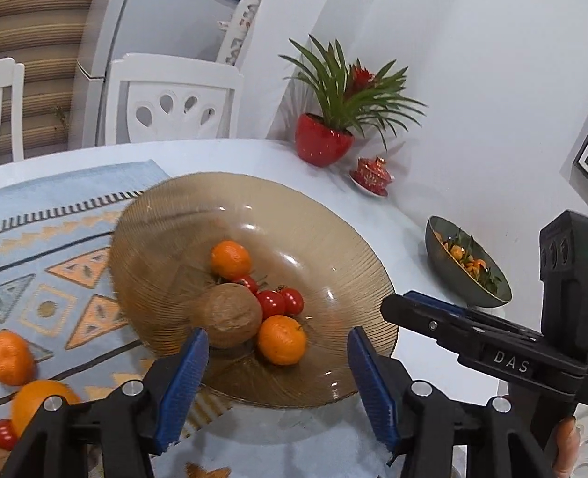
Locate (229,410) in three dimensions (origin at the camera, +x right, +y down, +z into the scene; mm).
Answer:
(-50, 135, 197)

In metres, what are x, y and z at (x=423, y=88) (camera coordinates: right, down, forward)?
(0.350, -0.408, 0.646)

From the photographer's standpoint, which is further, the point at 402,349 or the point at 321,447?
the point at 402,349

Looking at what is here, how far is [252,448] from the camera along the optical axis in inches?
7.02

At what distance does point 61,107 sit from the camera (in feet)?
3.55

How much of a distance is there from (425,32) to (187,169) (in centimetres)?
71.9

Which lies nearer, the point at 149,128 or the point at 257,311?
the point at 257,311

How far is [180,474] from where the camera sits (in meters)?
0.14

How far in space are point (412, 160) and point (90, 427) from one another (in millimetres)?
818

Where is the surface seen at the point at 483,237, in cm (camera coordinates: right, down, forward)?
(50.2, -1.4, 64.6)

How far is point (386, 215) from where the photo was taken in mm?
699

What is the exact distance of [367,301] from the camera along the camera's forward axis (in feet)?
0.99

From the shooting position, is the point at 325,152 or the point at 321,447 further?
the point at 325,152

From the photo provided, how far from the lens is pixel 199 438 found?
6.62 inches

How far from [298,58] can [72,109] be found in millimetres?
1156

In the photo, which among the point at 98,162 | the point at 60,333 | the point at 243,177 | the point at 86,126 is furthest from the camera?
the point at 86,126

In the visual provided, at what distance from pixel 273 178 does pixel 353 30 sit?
0.55 metres

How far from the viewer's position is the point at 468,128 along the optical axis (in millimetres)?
605

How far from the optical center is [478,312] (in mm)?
195

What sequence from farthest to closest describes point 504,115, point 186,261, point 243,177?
point 504,115, point 243,177, point 186,261

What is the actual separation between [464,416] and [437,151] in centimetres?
75.1

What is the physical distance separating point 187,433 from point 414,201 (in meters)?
0.76

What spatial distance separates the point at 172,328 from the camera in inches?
9.07
